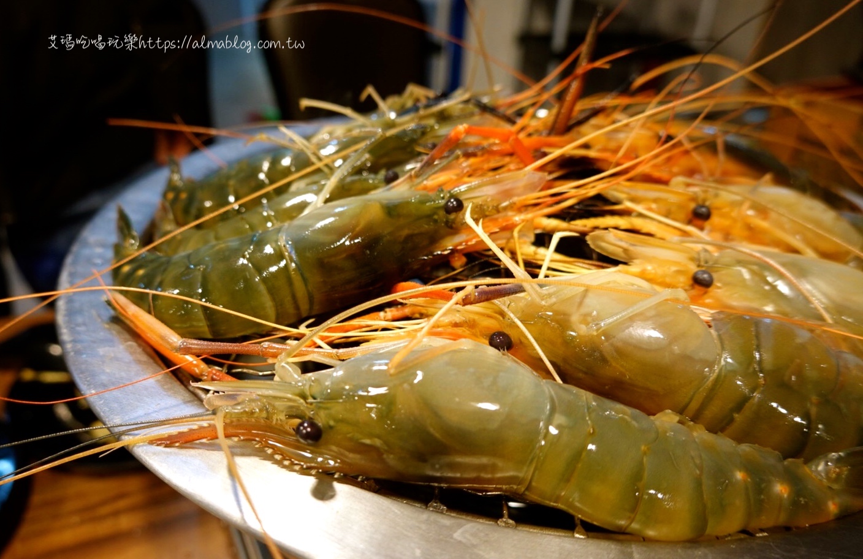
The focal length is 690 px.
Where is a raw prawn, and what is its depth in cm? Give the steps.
Position in the image: (307, 258)
Edge pixels: (138, 303), (542, 182)
Span in pixels = √((542 − 138)² + (303 − 182)²) = 422 px
Actual span ≈ 12.5 cm
Depth = focal length × actual span / span in pixels = 690 × 12.5 / 422 = 20.4 cm
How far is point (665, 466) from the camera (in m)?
0.16
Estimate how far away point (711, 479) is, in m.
0.16
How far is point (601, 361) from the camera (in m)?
0.18
